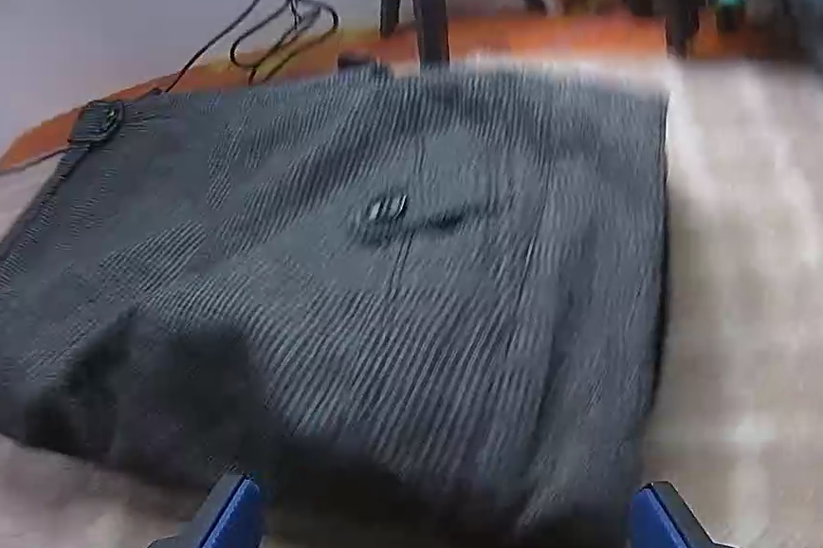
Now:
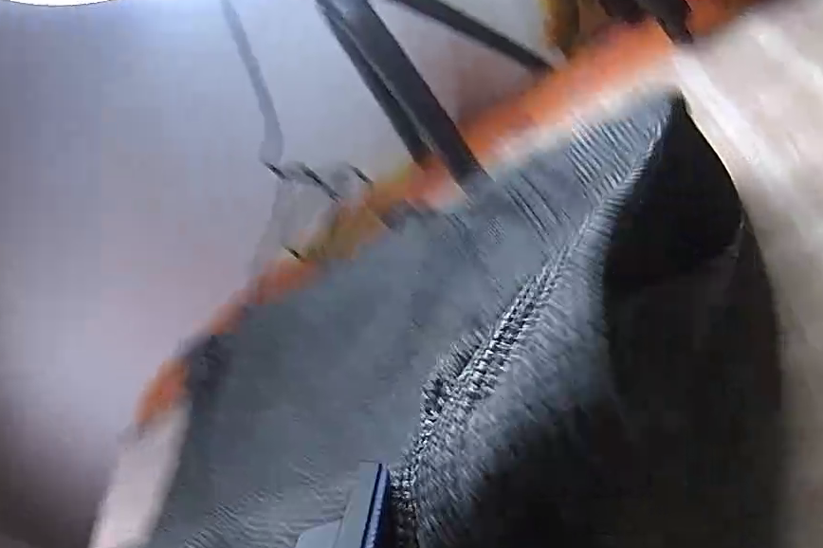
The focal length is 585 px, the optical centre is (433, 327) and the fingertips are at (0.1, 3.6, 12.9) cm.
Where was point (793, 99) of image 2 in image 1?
[747, 149]
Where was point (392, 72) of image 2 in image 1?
out of view
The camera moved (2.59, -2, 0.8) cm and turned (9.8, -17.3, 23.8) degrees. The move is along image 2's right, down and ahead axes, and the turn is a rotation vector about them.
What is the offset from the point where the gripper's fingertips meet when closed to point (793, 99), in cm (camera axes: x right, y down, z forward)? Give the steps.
Same point in image 1: (747, 149)
Lens distortion: too large to triangulate
Depth by eye ~ 21.3 cm
Right of the camera ~ 16.3 cm
Down from the camera ~ -10.3 cm
Offset = (right, down, depth) - fingertips = (16.3, -10.3, 21.3) - (0.1, 3.6, 12.9) = (16.2, -13.9, 8.4) cm
Would the fingertips close on that exact spot? no
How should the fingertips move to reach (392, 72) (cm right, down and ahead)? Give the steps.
Same point in image 1: out of view, so can't triangulate
Depth by eye ~ 31.4 cm
Right of the camera ~ -2.4 cm
Down from the camera ~ -14.7 cm
Offset = (right, down, depth) - fingertips = (-2.4, -14.7, 31.4) - (0.1, 3.6, 12.9) = (-2.5, -18.3, 18.5) cm
Would the fingertips close on that exact spot? no
